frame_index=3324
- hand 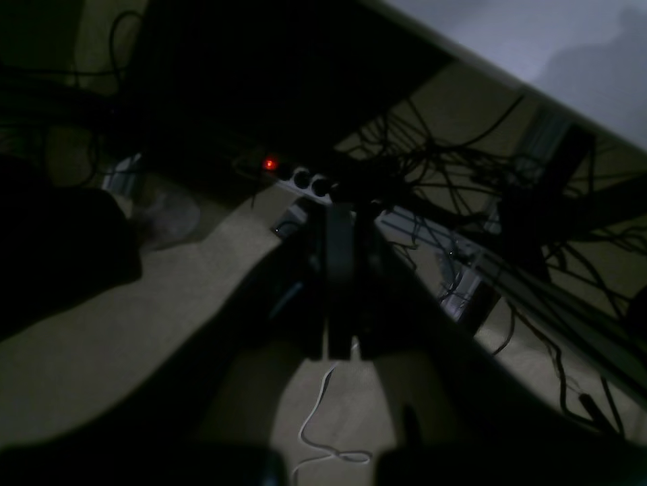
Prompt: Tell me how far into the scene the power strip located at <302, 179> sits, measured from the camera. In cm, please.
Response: about 81.3cm

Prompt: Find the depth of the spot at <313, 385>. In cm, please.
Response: about 101.1cm

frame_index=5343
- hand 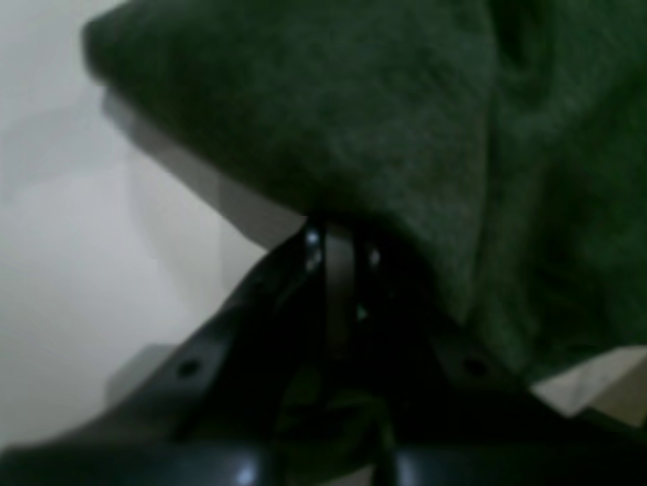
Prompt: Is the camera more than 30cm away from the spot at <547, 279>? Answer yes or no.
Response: no

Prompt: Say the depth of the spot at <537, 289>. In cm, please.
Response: about 14.3cm

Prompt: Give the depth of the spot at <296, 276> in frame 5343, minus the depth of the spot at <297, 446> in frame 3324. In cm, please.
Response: -96.3cm

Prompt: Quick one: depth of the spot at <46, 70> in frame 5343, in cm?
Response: about 11.2cm

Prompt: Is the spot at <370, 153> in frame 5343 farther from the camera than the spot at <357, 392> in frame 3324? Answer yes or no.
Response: no

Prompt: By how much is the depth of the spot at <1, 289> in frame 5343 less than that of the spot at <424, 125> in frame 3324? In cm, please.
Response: 67.4cm

